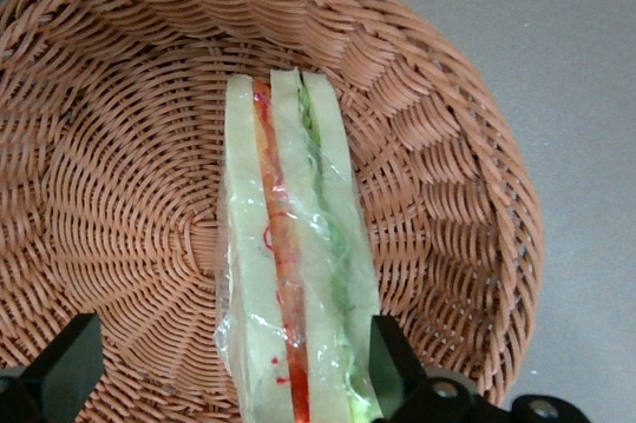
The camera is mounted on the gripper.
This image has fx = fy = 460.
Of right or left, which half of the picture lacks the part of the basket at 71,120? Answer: Right.
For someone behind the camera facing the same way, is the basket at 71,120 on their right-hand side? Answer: No.
